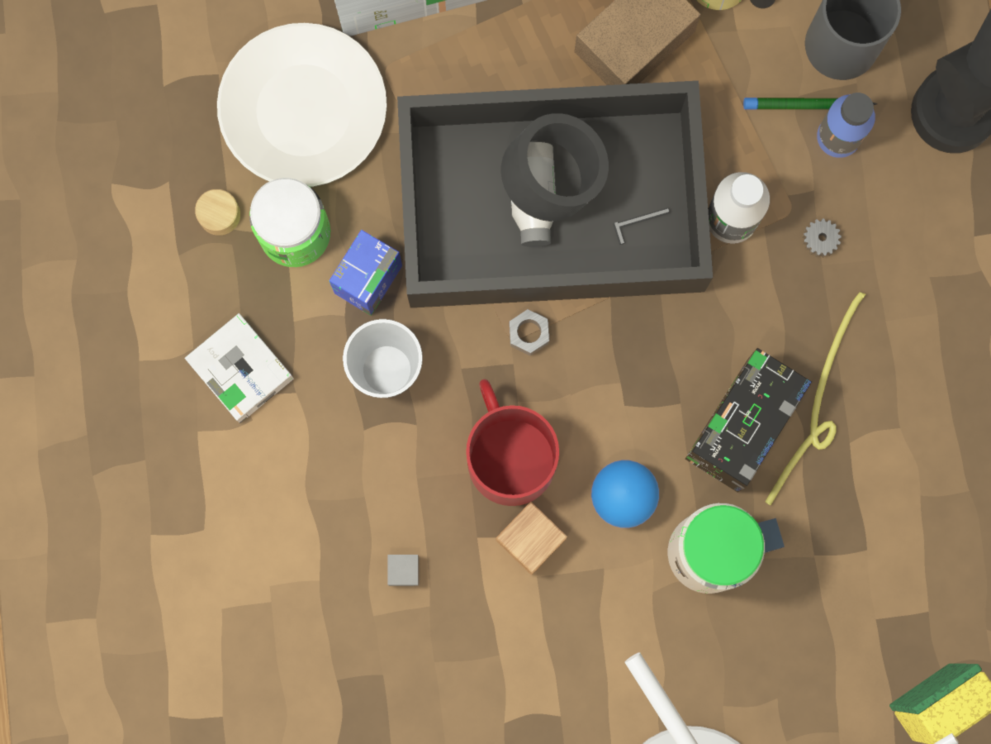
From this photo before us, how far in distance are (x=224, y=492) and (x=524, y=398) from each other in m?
0.317

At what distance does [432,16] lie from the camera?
1.994 metres

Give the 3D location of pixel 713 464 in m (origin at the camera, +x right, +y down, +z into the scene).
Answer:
(0.211, 0.089, 1.852)

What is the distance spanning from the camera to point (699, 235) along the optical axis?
188.2cm

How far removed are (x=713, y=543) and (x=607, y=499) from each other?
5.21 inches

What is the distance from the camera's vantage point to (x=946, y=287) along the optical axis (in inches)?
76.86

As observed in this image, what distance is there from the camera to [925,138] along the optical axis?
1.962 meters

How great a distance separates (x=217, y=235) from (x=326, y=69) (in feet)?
0.675

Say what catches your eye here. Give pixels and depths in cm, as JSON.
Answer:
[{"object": "sponge", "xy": [945, 703], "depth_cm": 137.7}, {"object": "box", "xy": [366, 272], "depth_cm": 188.4}]

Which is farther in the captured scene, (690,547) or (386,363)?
(386,363)

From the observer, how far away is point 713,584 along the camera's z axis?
1.784 m

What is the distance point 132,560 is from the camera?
1.912 meters

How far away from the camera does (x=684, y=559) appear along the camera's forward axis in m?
1.788

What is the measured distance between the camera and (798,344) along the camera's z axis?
1.944 meters

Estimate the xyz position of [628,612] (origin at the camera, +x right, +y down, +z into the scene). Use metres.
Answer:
(0.133, 0.239, 1.904)

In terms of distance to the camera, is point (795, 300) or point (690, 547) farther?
point (795, 300)

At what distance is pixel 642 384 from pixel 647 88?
297 millimetres
